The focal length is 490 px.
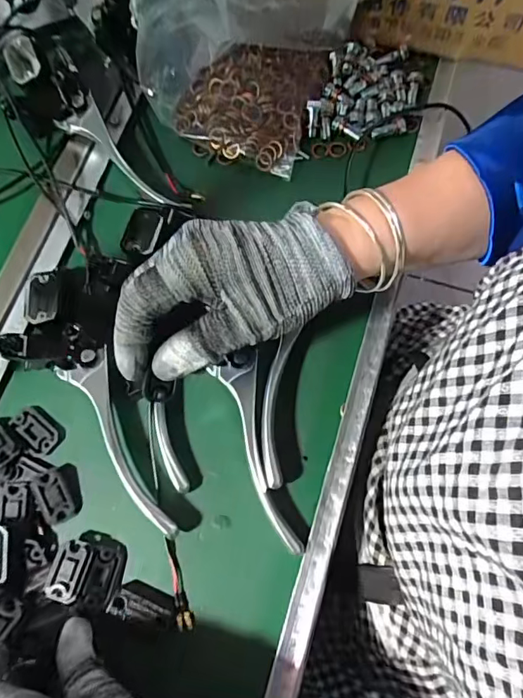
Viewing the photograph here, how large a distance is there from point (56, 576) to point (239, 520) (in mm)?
123

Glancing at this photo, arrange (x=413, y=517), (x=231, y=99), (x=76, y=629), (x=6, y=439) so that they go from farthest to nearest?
(x=231, y=99)
(x=6, y=439)
(x=76, y=629)
(x=413, y=517)

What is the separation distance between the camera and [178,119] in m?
0.437

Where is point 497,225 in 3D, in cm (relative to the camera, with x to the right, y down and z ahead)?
(14.3, -7.5, 29.9)

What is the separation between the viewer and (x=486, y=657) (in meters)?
0.206

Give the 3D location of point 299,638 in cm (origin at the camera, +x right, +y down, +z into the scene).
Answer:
(2.4, 18.6, 31.8)

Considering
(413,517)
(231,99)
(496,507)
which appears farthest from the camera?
(231,99)

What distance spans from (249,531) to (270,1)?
1.210 feet

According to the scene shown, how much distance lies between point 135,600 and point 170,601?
0.073 ft

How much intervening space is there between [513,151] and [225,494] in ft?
0.942

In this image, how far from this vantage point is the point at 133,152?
433 millimetres

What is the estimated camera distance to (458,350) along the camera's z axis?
25.8 centimetres

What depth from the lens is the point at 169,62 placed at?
41.3 centimetres

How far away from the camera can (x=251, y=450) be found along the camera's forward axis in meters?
0.344

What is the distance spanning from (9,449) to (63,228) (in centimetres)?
17.8

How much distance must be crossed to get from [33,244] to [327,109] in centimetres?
27.1

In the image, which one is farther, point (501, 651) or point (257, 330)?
point (257, 330)

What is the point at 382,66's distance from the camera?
444 mm

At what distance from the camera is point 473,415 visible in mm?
221

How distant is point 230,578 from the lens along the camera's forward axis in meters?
0.333

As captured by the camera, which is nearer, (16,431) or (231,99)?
(16,431)

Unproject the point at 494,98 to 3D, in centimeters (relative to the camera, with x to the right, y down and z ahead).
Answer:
(21.4, -23.1, 45.4)
